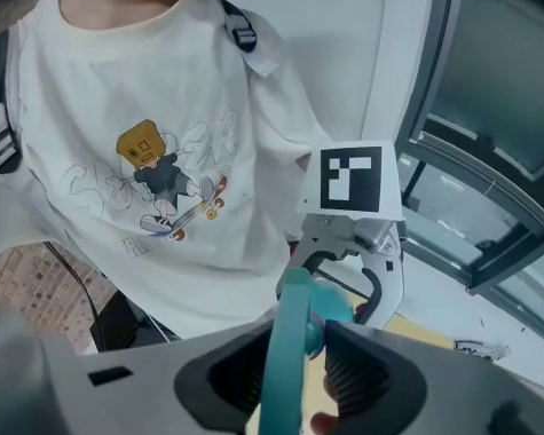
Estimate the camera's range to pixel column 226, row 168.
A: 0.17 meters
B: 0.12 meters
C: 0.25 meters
C
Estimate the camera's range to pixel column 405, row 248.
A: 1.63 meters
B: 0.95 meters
B
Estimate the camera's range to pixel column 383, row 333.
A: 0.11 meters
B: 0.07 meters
B
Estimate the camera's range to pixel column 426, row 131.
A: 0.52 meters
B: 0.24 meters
A
